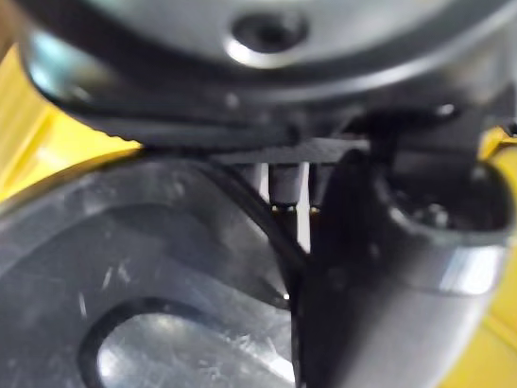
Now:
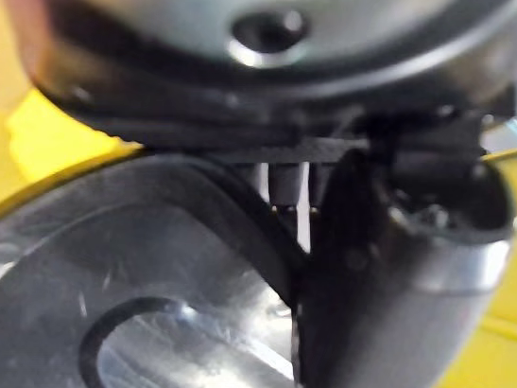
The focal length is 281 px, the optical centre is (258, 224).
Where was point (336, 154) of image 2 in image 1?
on the gripper
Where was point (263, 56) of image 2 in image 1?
moved
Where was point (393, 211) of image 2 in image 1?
on the gripper
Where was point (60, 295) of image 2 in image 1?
moved
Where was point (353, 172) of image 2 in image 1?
on the gripper
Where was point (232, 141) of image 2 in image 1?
on the gripper
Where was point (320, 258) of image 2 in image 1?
on the gripper
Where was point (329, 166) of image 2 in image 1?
on the gripper
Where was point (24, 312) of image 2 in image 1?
moved
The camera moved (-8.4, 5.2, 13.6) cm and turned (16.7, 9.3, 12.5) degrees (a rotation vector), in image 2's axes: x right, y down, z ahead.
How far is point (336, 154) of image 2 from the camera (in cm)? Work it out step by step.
In image 1: it moves with the camera, so can't triangulate
Depth ~ 8.1 cm
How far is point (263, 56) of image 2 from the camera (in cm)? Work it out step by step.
In image 1: it moved, so can't triangulate
Depth ~ 4.5 cm
